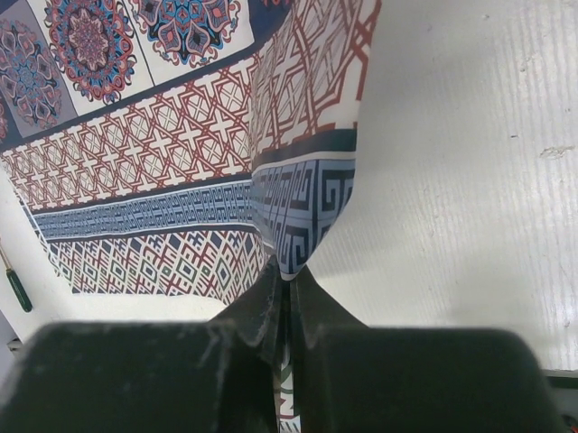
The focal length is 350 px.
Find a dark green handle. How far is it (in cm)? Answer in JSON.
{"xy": [13, 277], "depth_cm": 59.4}
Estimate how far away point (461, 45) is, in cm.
20.6
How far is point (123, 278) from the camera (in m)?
0.46
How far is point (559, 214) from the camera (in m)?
0.22
